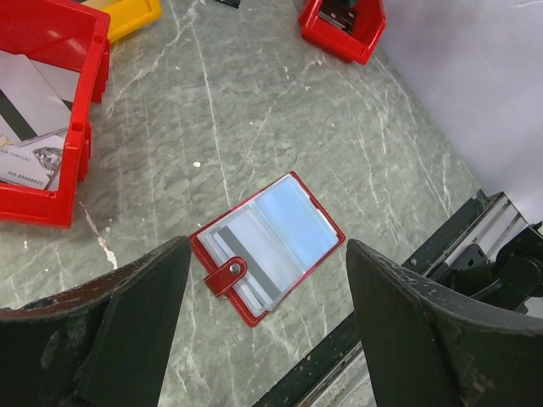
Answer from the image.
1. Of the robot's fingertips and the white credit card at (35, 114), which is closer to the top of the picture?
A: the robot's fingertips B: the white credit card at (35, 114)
B
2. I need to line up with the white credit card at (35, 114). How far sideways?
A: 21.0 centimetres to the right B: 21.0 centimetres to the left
B
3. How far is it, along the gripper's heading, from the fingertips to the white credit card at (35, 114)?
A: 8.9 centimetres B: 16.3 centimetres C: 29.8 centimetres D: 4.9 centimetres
B
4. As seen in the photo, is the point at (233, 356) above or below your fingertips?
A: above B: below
B
